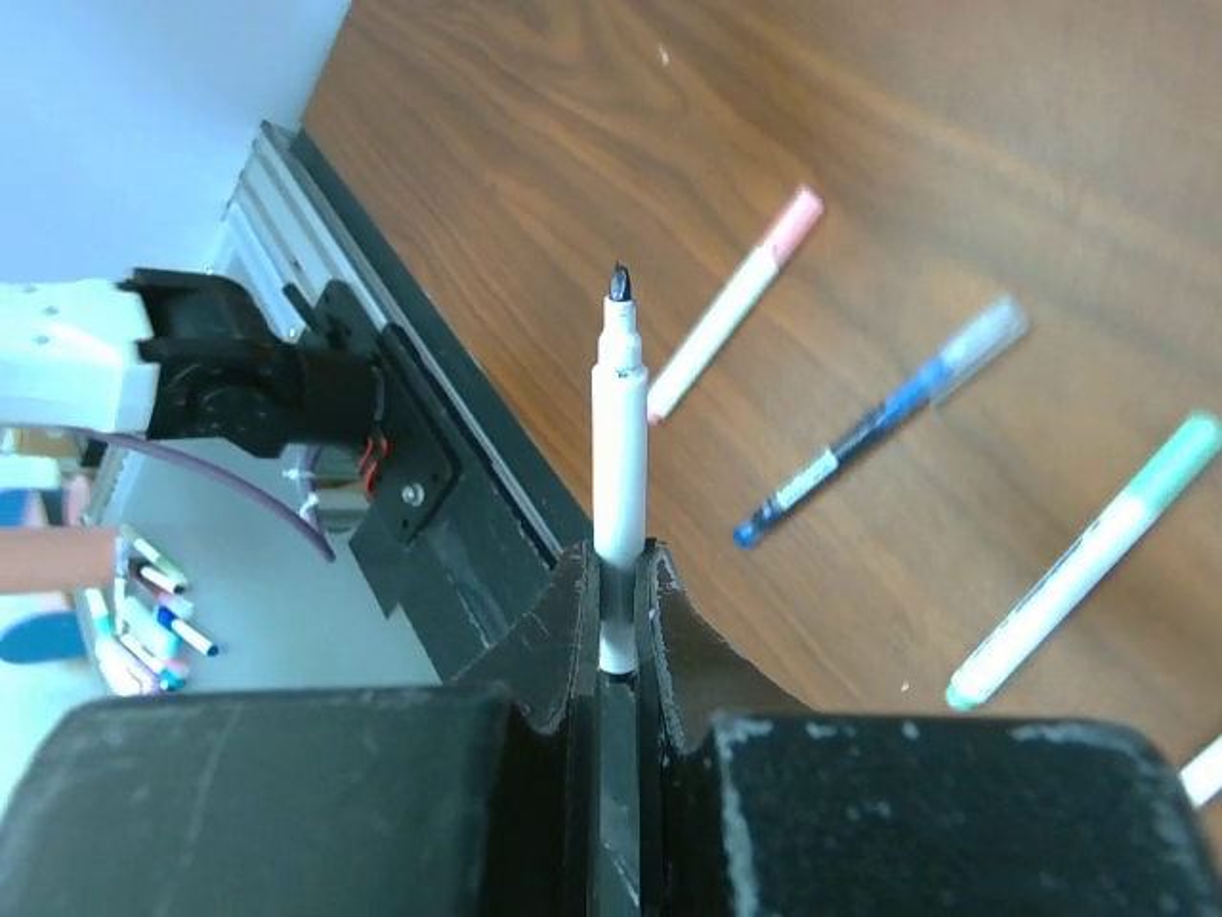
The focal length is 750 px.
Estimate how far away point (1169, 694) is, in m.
0.235
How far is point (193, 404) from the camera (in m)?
0.378
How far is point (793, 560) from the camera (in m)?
0.316
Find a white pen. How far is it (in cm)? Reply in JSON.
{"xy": [617, 377], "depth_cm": 12.0}
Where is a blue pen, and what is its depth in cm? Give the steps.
Pixel: (999, 325)
Endpoints: (737, 542), (1019, 309)
Apparent size = sqrt((1019 - 737)^2 + (542 - 309)^2) = 366 px
True size ≈ 14.1 cm
Distance = focal length * true size / apparent size = 750 * 14.1 / 366 = 28.9 cm
